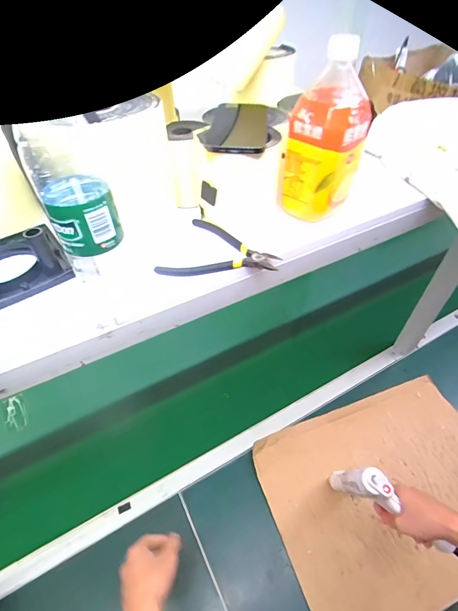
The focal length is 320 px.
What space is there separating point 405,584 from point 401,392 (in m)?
0.380

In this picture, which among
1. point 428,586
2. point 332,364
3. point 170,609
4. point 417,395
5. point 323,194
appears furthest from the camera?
point 332,364

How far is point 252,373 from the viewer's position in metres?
1.172

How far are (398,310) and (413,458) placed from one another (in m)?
0.352

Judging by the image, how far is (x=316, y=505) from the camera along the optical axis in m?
0.639

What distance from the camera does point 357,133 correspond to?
39.0 cm

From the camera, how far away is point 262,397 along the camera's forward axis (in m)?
1.161

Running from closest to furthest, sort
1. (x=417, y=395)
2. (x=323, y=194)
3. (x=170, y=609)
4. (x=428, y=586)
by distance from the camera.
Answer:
(x=323, y=194), (x=428, y=586), (x=170, y=609), (x=417, y=395)

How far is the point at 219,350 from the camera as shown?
118.0cm

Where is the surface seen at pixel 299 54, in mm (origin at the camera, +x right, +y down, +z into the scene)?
(136, -485, 617)

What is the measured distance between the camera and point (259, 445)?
0.708m

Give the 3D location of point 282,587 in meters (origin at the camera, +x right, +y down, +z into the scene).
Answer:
(0.094, 0.492, 0.557)

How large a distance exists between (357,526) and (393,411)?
0.882 ft

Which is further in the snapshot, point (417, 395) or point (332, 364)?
point (332, 364)

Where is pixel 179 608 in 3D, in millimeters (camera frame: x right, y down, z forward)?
(-104, 632, 666)

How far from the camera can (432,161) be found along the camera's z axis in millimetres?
525

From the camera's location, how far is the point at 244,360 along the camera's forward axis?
117.2cm

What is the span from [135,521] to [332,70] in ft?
2.701

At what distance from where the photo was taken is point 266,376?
3.783 ft

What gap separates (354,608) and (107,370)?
3.088 feet

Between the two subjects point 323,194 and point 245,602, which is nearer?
point 323,194

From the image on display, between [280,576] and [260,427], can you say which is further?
[260,427]

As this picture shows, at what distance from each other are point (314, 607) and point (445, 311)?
2.113ft
